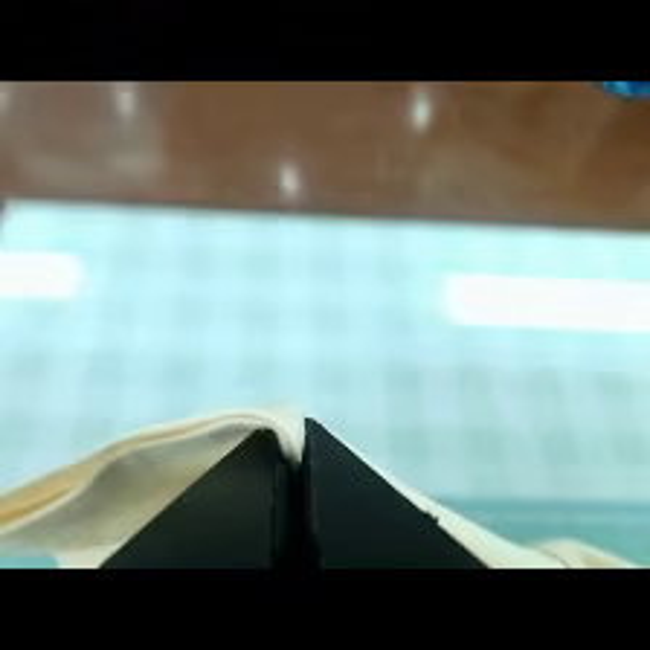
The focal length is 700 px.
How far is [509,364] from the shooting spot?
2.546 feet

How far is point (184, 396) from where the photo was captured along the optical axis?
71.8 cm

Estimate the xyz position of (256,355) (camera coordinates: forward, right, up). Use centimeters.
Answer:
(75.5, -4.9, -2.1)

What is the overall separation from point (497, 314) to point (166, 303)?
1.252 feet

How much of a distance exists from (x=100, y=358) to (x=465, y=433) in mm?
390

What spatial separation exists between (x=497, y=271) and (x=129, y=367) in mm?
451

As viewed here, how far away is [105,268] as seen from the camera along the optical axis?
802 mm

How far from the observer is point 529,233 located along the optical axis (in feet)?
2.92

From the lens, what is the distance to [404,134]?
983 mm

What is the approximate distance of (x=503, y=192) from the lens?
930 millimetres

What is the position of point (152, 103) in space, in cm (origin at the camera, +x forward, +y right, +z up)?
(97.9, -21.1, 32.9)

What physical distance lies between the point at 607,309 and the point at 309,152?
0.43 meters

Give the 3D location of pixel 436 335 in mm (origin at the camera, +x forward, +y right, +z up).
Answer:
(792, 152, 2)

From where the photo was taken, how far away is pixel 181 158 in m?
0.92

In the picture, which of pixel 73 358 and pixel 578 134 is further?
pixel 578 134

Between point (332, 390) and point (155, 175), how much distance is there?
1.244ft

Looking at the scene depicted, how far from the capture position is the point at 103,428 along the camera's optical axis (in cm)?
68.9

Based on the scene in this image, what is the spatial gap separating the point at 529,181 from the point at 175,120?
492 millimetres

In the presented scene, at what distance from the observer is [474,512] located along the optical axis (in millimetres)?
676

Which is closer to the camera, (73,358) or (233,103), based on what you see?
(73,358)

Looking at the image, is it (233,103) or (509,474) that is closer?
(509,474)
